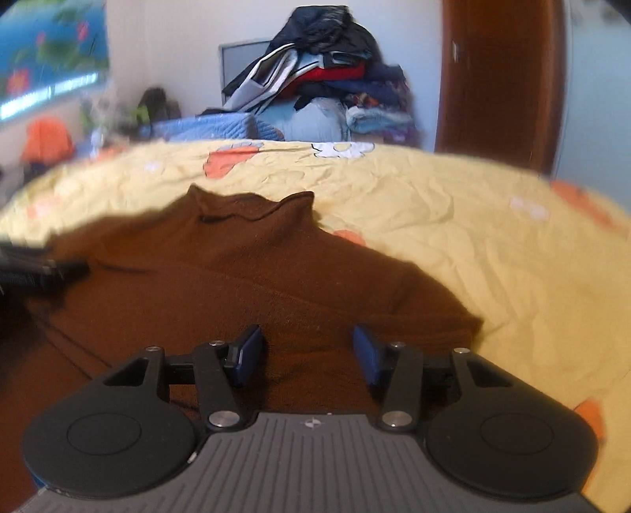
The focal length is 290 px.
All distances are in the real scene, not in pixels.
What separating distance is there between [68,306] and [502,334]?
0.314 m

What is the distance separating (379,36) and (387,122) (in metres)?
0.721

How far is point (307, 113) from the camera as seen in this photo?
1.573 metres

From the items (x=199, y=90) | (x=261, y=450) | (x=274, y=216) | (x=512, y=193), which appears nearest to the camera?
(x=261, y=450)

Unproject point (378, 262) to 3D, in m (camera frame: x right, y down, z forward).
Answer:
(0.046, -0.001, 0.201)

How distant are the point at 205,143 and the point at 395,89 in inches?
60.53

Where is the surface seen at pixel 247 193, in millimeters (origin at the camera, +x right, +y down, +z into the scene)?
(-67, -74, 296)

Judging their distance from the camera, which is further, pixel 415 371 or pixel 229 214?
pixel 229 214

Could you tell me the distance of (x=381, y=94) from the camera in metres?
1.549

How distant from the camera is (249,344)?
112mm

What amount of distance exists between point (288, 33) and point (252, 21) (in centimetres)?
64.1

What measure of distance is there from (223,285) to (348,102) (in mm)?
1750

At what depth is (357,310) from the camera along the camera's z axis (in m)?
0.167

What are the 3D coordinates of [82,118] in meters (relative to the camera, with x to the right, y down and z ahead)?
(-1.768, -1.123, 1.531)

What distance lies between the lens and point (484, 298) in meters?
0.172

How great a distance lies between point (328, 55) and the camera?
4.467 feet

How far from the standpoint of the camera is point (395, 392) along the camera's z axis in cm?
6.6

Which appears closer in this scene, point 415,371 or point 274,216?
point 415,371

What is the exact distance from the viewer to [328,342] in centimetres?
14.5

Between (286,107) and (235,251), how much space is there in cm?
165.4

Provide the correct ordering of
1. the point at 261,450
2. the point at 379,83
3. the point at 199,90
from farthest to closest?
the point at 199,90 → the point at 379,83 → the point at 261,450

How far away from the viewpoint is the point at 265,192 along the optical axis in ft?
1.052

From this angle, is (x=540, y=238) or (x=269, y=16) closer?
(x=540, y=238)
